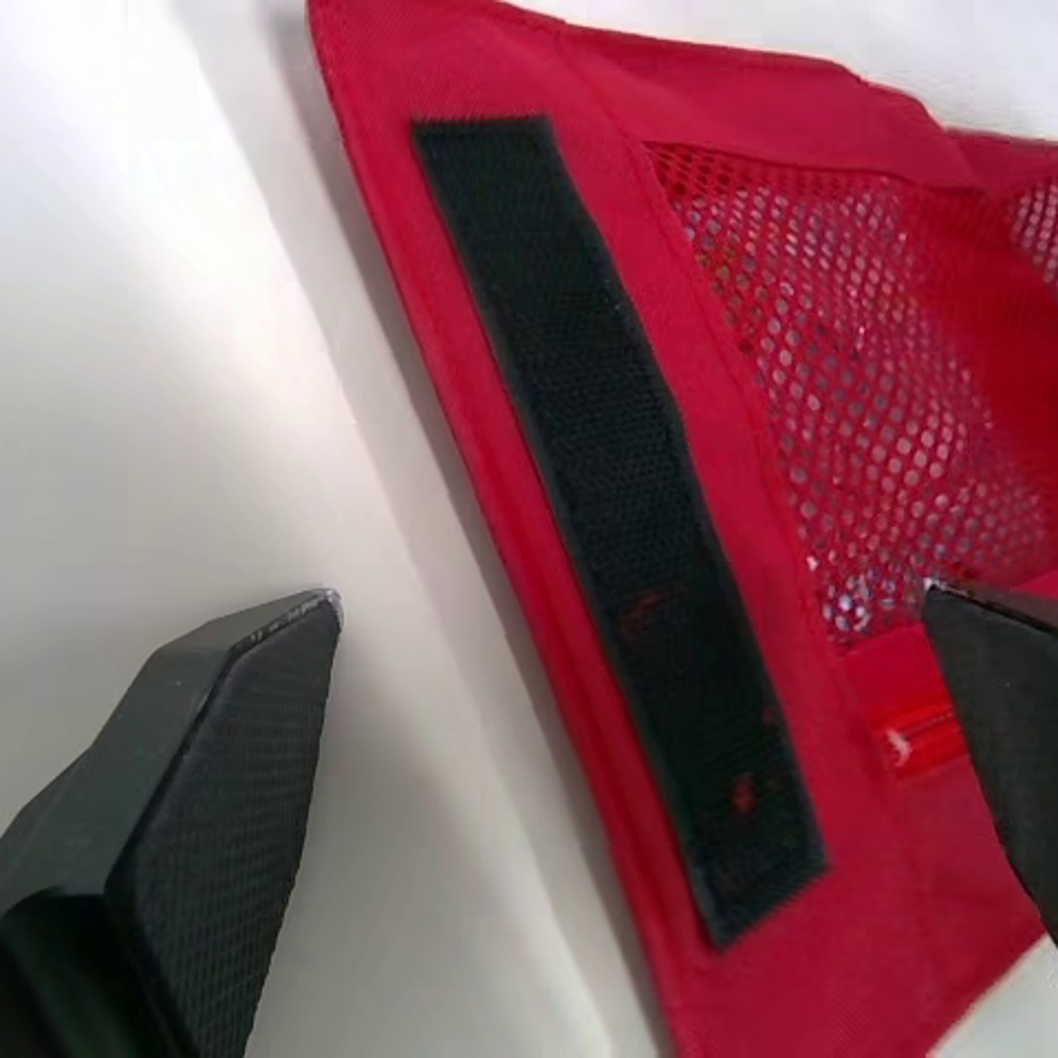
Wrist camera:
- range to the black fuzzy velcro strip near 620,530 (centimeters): 11.0
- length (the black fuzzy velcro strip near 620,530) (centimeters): 10.9
